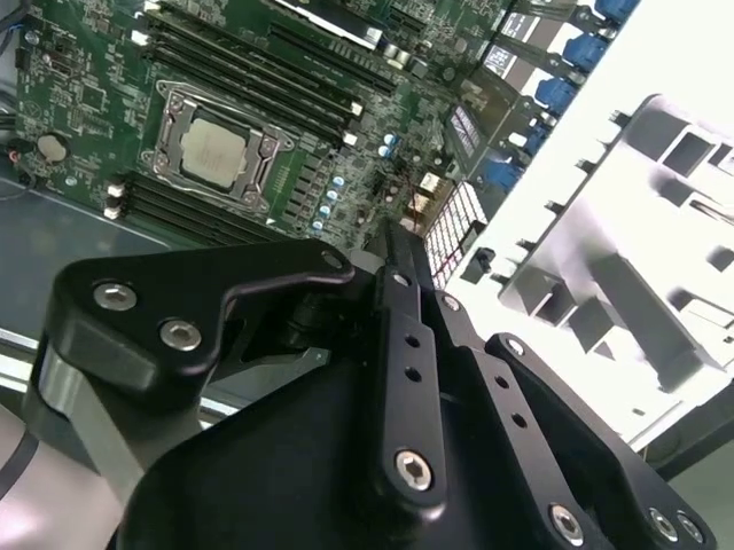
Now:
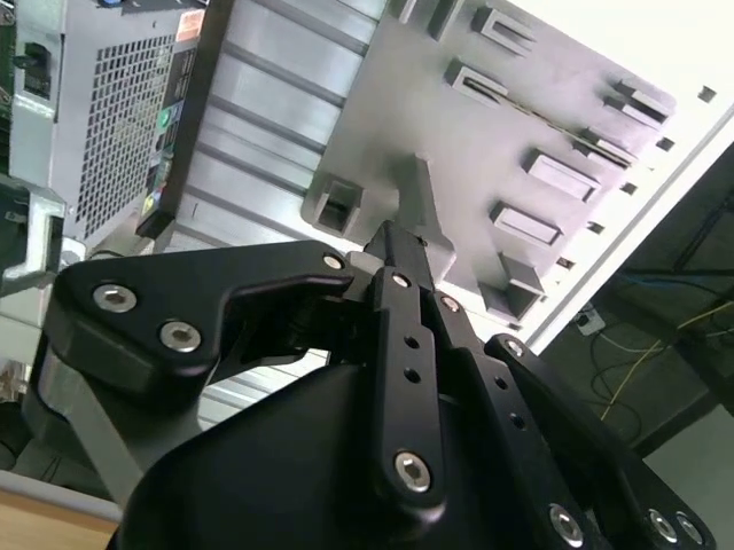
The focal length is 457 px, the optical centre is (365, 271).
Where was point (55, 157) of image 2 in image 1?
hidden
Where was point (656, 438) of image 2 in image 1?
[695, 452]
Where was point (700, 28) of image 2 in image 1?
out of view
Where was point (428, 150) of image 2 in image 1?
[630, 250]
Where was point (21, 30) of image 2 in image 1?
[481, 240]
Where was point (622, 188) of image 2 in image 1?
out of view
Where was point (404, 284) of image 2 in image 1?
moved
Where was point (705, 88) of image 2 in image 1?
out of view
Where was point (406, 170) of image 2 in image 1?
[607, 266]
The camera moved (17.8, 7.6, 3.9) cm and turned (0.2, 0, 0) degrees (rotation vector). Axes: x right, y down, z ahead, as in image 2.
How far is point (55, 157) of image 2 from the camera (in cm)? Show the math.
In image 1: hidden, so can't triangulate
Estimated depth ≈ 19.2 cm
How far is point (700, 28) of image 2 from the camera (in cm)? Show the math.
In image 1: out of view, so can't triangulate
Estimated depth ≈ 30.2 cm
